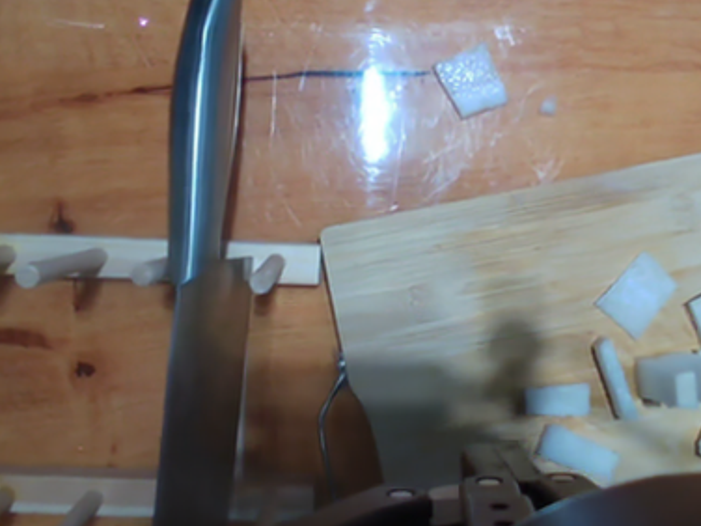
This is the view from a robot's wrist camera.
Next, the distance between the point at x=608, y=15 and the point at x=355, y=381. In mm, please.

Estimated: 220 mm.

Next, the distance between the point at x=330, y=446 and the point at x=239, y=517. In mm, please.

Estimated: 56 mm.

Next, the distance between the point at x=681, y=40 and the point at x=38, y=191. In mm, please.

Estimated: 327 mm.

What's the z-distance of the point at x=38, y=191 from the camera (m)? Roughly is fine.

Its depth is about 0.42 m.

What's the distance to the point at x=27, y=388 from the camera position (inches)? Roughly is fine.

Looks like 17 in.

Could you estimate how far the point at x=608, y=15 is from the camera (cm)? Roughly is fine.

Looks like 42 cm.

